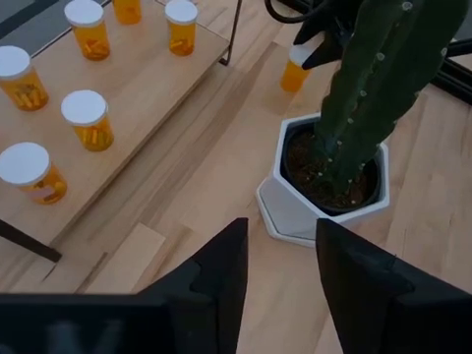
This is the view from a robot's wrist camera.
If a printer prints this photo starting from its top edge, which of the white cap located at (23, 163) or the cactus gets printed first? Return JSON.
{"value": "the cactus"}
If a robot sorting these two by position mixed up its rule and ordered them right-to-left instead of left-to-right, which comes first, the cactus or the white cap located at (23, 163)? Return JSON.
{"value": "the cactus"}
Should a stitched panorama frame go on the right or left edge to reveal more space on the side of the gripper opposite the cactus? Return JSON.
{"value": "left"}
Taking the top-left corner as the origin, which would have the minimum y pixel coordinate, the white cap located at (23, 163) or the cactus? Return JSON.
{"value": "the cactus"}
